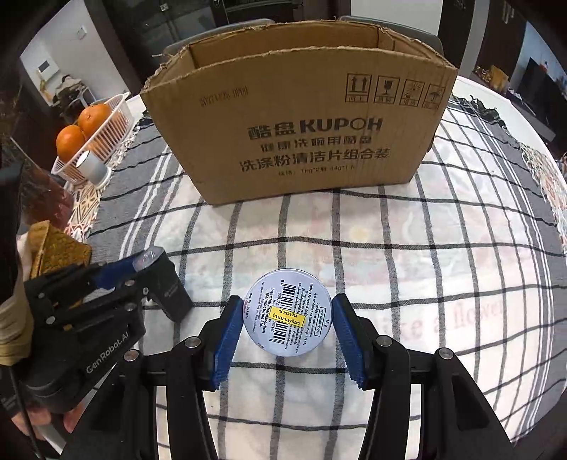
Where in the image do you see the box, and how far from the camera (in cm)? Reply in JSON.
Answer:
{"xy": [294, 142], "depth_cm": 15.7}

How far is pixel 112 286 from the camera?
12.7cm

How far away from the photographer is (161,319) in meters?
0.191

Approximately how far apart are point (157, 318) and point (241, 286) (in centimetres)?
10.3

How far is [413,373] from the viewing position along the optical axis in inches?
2.40

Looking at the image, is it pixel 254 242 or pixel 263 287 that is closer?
pixel 263 287

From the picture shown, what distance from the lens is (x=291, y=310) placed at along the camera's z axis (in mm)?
109

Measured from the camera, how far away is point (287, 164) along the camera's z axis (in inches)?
7.10

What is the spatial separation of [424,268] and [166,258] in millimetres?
232

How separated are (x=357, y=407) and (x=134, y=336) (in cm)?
17.9

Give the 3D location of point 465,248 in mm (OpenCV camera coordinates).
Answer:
(199, 6, 183)

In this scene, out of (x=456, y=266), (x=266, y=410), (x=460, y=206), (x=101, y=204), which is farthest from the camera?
(x=101, y=204)

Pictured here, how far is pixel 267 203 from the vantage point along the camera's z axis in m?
0.228

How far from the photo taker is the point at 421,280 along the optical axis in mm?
180

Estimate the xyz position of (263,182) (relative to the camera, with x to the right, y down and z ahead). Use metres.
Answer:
(-0.022, -0.058, 0.201)

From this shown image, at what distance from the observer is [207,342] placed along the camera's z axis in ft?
0.250

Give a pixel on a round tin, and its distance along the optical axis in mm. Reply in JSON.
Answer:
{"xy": [287, 311], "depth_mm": 109}

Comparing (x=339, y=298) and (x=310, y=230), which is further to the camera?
(x=310, y=230)

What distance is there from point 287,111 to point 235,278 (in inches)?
5.91
